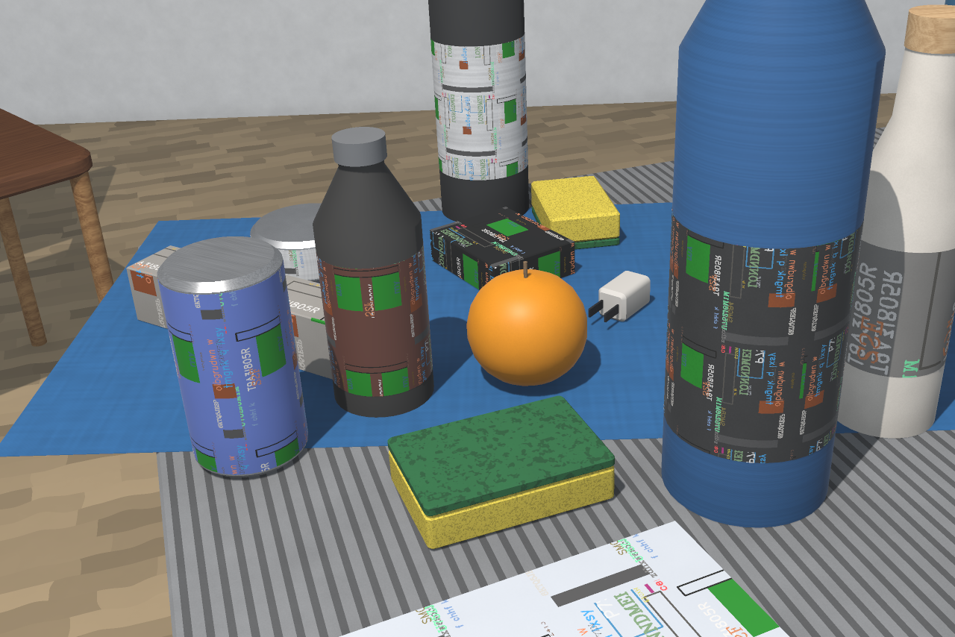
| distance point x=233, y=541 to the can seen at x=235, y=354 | 9.6 centimetres |
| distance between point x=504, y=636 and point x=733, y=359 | 16.5 centimetres |
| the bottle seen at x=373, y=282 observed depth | 61.0 centimetres |
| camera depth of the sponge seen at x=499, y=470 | 55.3 centimetres |
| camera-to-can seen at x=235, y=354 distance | 56.4 centimetres |
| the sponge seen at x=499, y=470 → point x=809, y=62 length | 24.8 centimetres |
